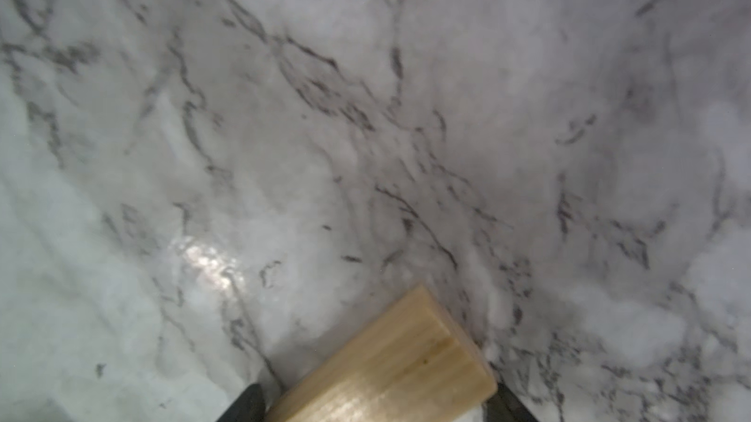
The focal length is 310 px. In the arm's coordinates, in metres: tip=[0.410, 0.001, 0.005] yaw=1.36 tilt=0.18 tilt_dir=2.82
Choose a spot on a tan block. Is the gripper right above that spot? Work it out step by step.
Tan block: pixel (380, 391)
Going straight down, the gripper lands at: (373, 404)
Gap right in the picture ≈ 0.002 m
Gap up in the picture ≈ 0.015 m
Picture right, in the arm's axes = (cos(yaw), sin(yaw)) = (cos(1.36), sin(1.36)) = (0.209, 0.978)
Picture up, in the arm's axes = (-sin(yaw), cos(yaw)) = (-0.978, 0.209)
Move = gap right × picture right + gap up × picture up = 0.002 × (0.209, 0.978) + 0.015 × (-0.978, 0.209) = (-0.014, 0.005) m
Goal = tip + move = (0.410, 0.001) + (-0.014, 0.005) = (0.396, 0.006) m
Distance to move = √((-0.014)² + 0.005²) = 0.015 m
Lined up (within 0.02 m)? 0.015 < 0.02, so yes
